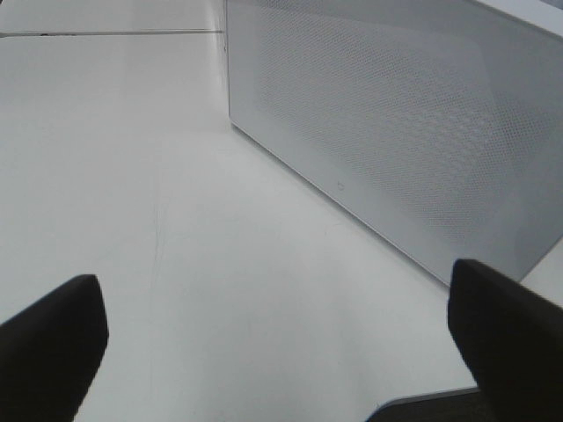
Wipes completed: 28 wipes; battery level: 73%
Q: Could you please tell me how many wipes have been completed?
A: 28 wipes have been completed.
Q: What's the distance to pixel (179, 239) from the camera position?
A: 43.1 cm.
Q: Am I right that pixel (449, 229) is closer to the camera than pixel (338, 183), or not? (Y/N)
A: Y.
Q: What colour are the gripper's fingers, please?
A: Black
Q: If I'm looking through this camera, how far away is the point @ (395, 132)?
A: 35.6 cm.
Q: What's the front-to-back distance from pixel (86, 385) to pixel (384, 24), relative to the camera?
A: 20.3 cm.
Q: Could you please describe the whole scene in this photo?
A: A smooth, pale white surface fills most of the view, with a large grey panel covered in a fine dotted texture at the upper right. Two dark, rounded gripper fingers reach in from the lower left and lower right. There is also a dark area along the bottom edge, beyond the pale surface.
